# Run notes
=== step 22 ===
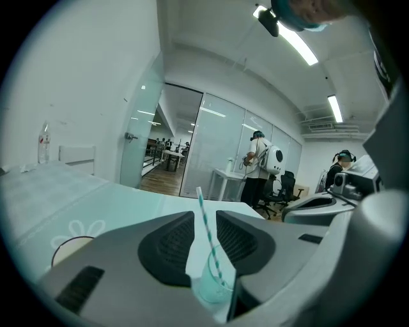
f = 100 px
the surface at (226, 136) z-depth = 2.1m
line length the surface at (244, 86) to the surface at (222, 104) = 0.9m
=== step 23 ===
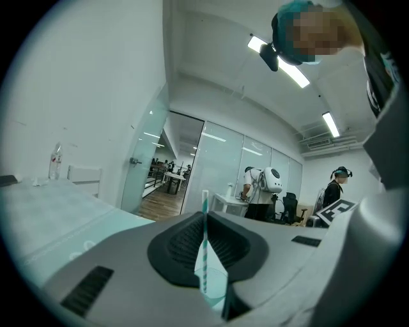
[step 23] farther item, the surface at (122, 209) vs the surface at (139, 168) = the surface at (139, 168)
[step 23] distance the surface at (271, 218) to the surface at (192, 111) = 3.2m
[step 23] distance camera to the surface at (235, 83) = 1.9m
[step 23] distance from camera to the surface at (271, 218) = 1.8m
